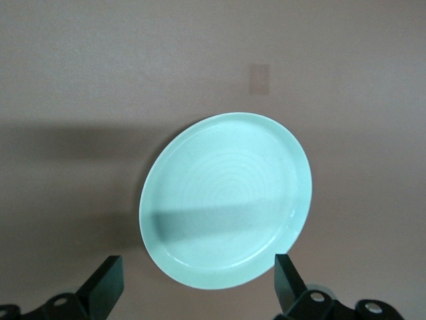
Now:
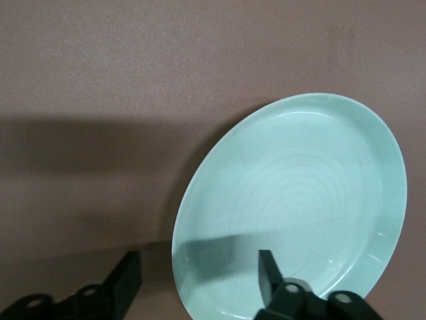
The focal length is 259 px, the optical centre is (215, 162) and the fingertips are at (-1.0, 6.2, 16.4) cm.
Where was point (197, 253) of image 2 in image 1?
[159, 222]
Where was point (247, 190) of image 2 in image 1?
[194, 177]
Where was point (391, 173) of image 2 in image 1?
[301, 166]
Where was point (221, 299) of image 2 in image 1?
[179, 254]
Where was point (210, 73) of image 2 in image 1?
[165, 98]
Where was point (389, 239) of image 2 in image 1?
[301, 213]
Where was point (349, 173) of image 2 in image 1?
[270, 166]
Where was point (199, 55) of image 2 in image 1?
[158, 87]
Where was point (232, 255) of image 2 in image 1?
[185, 224]
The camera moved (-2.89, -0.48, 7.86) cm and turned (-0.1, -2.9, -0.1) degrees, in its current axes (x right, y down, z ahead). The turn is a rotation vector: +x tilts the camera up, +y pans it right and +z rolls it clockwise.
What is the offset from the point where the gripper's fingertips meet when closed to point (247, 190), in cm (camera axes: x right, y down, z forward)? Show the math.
In image 1: (194, 177)
Lens distortion: small
With the camera's turn undone = (194, 177) rotated by (0.1, 2.9, 0.1) degrees = (207, 176)
Shift in x = 207 - 247 = -40 px
Pixels from centre = 207 - 215 = -8 px
Depth = (focal length * move right - pixels from centre * move ahead) / shift = (259 * (-2.89) - (-8) * 7.86) / (-40) = (-748.51 - (-62.88)) / (-40) = -685.63 / (-40) = 17.1 cm
Right of the camera = (x - centre x) * depth / focal length = (247 - 215) * 17.1 / 259 = 2.1 cm
Down from the camera = (y - centre y) * depth / focal length = (190 - 162) * 17.1 / 259 = 1.8 cm
Offset = (right, down, depth) - fingertips = (2.1, 1.8, 17.1) - (-1.0, 6.2, 16.4) = (3.1, -4.4, 0.7) cm
If I closed now, would that point be between the fingertips? no
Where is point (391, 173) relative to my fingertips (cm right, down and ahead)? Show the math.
In image 1: (301, 166)
Lens distortion: small
With the camera's turn undone = (301, 166) rotated by (0.1, 2.9, 0.1) degrees = (316, 166)
Shift in x = 316 - 391 = -75 px
Pixels from centre = 316 - 215 = 101 px
Depth = (focal length * move right - pixels from centre * move ahead) / shift = (259 * (-2.89) - 101 * 7.86) / (-75) = (-748.51 - 793.86) / (-75) = -1542.37 / (-75) = 20.6 cm
Right of the camera ~ 14.3 cm
Down from the camera ~ 0.9 cm
Offset = (right, down, depth) - fingertips = (14.3, 0.9, 20.6) - (-1.0, 6.2, 16.4) = (15.3, -5.3, 4.2) cm
If I closed now, would that point be between the fingertips? no
